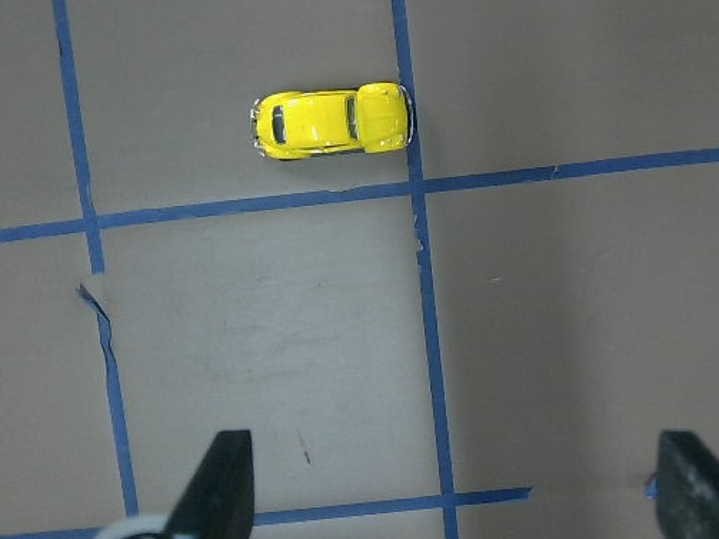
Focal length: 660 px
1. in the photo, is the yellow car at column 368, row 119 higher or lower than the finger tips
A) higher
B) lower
A
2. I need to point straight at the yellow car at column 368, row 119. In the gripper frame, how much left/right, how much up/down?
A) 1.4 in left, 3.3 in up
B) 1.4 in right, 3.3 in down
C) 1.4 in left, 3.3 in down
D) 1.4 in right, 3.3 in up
A
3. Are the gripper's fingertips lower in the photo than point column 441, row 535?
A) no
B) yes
A
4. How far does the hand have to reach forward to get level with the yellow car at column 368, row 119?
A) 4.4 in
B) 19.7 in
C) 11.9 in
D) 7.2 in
C
